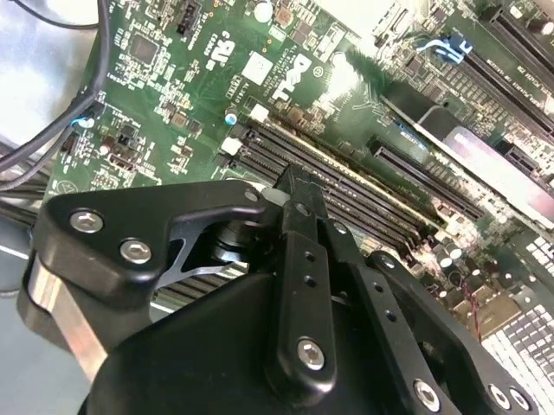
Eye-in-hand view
How far does pixel (432, 403) lie from the point of view of this shot?
Answer: 0.062 m.
Tell me how far into the scene pixel (232, 133) sits, measured from the camera.
Answer: 0.178 m.
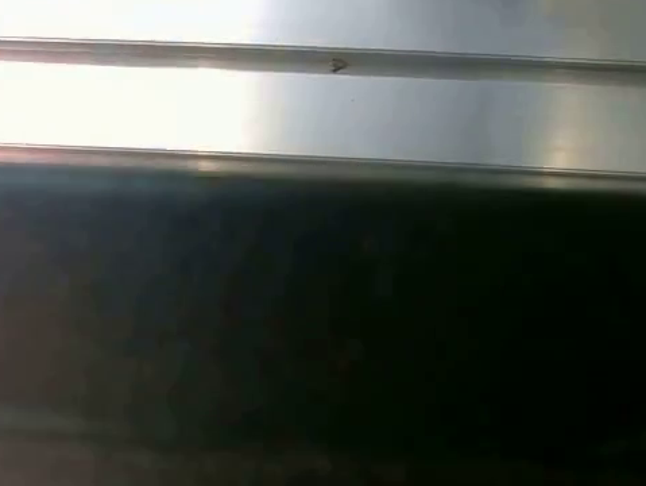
How far does pixel (239, 11) lie from the point of view of this shot?
Answer: 0.199 m.
Tell me how far into the scene pixel (223, 151) sits, measured from the camera.
Answer: 0.195 m.
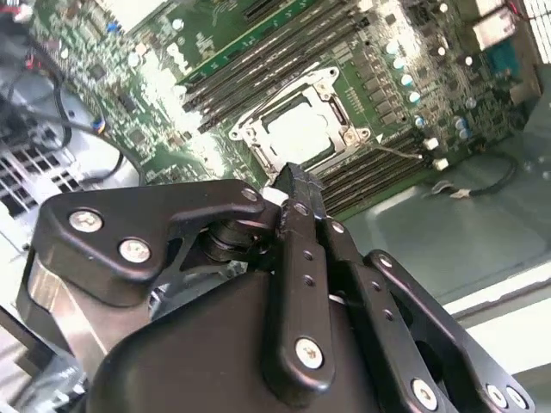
How far does pixel (365, 317) lie from the point of view of this shot?
Answer: 0.081 m.
Tell me how far into the scene pixel (208, 225) sits, measured from the camera.
Answer: 0.106 m.
